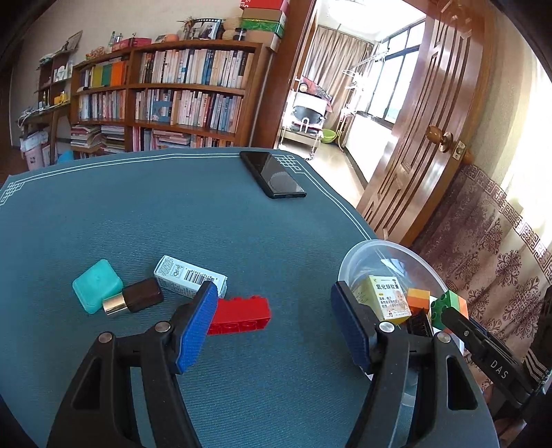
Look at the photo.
(1) From where the camera stands, is the tabletop near [173, 214] or the point at [203, 322] closer?
Solution: The point at [203, 322].
(2) What is the Euclidean distance between the point at [170, 168] and the point at [359, 199]?
Solution: 240.9 centimeters.
(3) Tell me which of the point at [145, 201] and the point at [359, 199] sits nearer to the lens.
Solution: The point at [145, 201].
(4) Checking: how far is the point at [170, 168] from my camera right now?
Solution: 33.7 centimeters.
